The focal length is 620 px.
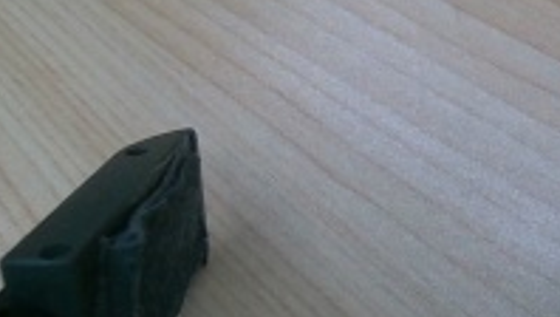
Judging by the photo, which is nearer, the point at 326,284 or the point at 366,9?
the point at 326,284

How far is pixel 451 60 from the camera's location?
0.12 meters

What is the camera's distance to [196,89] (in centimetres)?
12.2

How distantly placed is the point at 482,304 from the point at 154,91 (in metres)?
0.07

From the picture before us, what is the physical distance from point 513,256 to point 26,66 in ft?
0.33

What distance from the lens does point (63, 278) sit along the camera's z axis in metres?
0.06

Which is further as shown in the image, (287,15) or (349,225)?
(287,15)

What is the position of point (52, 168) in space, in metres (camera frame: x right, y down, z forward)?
(-0.040, 0.001, 0.119)

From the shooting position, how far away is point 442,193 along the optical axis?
107 mm

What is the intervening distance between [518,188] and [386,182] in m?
0.02

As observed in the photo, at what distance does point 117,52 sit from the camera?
0.423 feet

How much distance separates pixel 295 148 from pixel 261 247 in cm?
1.9

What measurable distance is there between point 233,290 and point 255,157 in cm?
2.4

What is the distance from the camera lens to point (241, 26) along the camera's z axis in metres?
0.13

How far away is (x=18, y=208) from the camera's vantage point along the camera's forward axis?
0.12 m

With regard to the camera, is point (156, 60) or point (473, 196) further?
point (156, 60)

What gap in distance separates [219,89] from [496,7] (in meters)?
0.06

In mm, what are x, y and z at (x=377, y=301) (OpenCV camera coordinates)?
(16, 23, 100)

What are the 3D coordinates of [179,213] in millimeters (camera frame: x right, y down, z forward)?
(-12, 7, 82)

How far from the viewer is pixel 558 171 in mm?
105

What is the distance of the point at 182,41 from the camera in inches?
5.04
